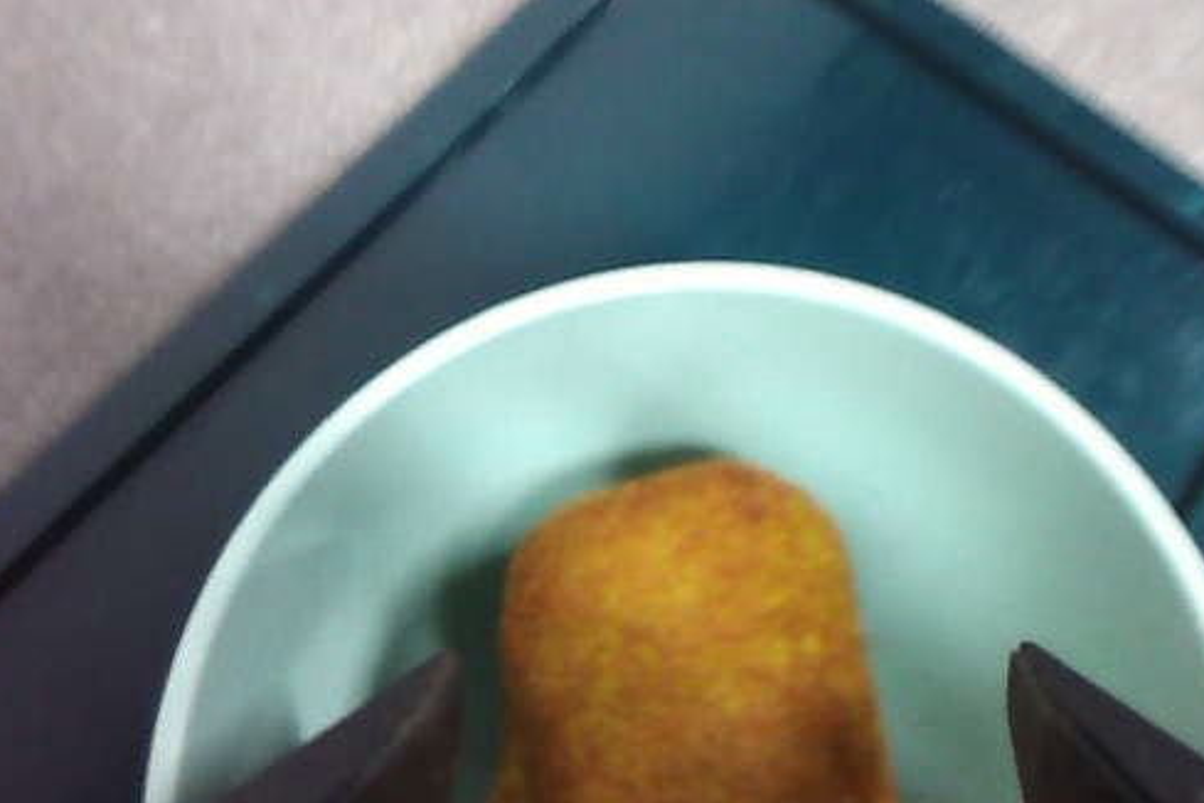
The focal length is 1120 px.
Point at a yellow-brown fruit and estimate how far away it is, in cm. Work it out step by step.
Location: (693, 727)
Edge pixels: (503, 730), (882, 730)
Apparent size = 882 - 503 = 379 px
Real size: about 5.0 cm
Distance from the camera = focal length * real size / apparent size = 1120 * 5.0 / 379 = 14.8 cm
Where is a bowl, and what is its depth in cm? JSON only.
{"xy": [1045, 461], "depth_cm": 14.9}
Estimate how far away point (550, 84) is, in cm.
21.5
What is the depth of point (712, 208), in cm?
21.0
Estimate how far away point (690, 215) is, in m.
0.209
